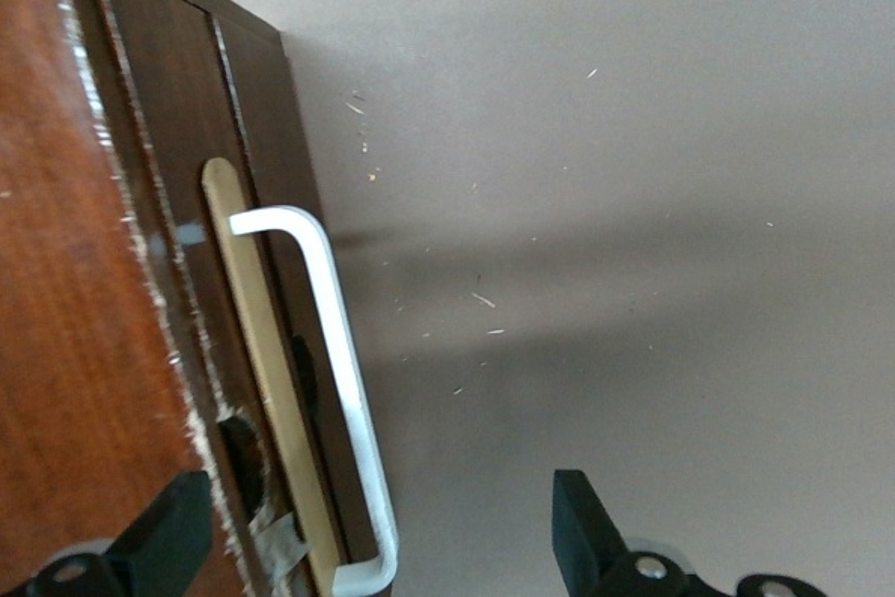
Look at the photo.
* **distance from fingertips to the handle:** 9.3 cm
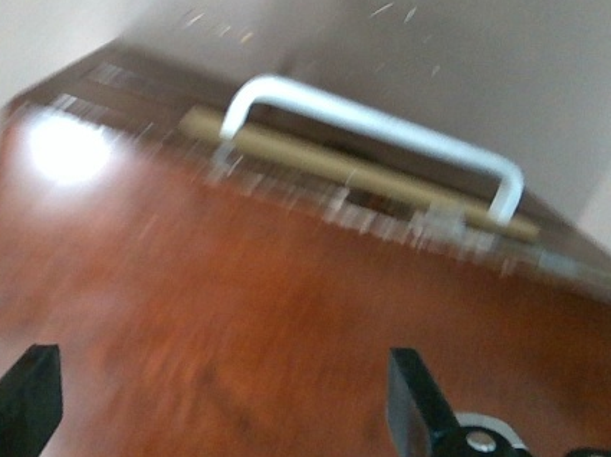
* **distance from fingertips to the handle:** 16.2 cm
